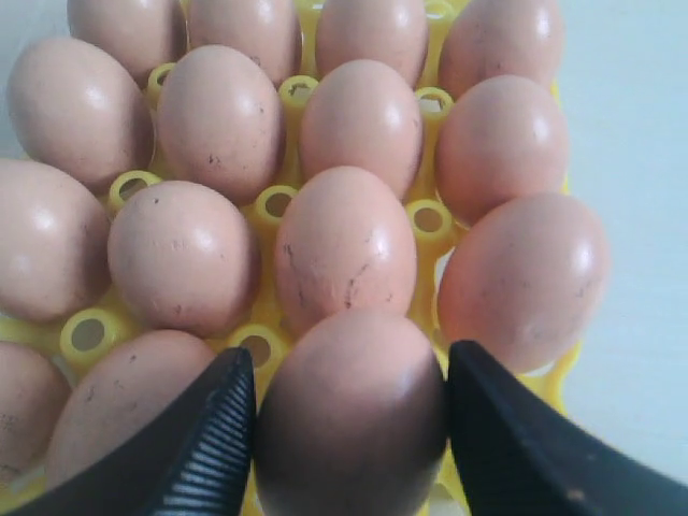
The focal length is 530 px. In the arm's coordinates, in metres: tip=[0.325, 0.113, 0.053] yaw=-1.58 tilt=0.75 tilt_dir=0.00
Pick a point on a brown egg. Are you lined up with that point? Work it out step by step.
Brown egg: pixel (350, 429)
Spot straight below the gripper: (349, 386)
Error right in the image ~ 0.000 m
Error up in the image ~ -0.010 m
Image right, in the arm's axes = (cos(yaw), sin(yaw)) = (cos(-1.58), sin(-1.58)) = (-0.009, -1.000)
Image up, in the arm's axes = (-sin(yaw), cos(yaw)) = (1.000, -0.009)
Move = error right * image right + error up * image up = 0.000 * (-0.009, -1.000) + (-0.010) * (1.000, -0.009) = (-0.010, 0.000) m
New position = tip + move = (0.325, 0.113) + (-0.010, 0.000) = (0.315, 0.113) m
Length of the move = sqrt((-0.010)**2 + 0.000**2) = 0.010 m
Lined up (within 0.02 m)? 0.010 < 0.02, so yes
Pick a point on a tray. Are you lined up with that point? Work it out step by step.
Tray: pixel (273, 204)
Spot straight below the gripper: (349, 386)
Error right in the image ~ -0.024 m
Error up in the image ~ 0.061 m
Image right, in the arm's axes = (cos(yaw), sin(yaw)) = (cos(-1.58), sin(-1.58)) = (-0.009, -1.000)
Image up, in the arm's axes = (-sin(yaw), cos(yaw)) = (1.000, -0.009)
Move = error right * image right + error up * image up = -0.024 * (-0.009, -1.000) + 0.061 * (1.000, -0.009) = (0.061, 0.023) m
New position = tip + move = (0.325, 0.113) + (0.061, 0.023) = (0.386, 0.136) m
Length of the move = sqrt(0.061**2 + 0.023**2) = 0.065 m
Lined up (within 0.02 m)? 0.065 >= 0.02, so no
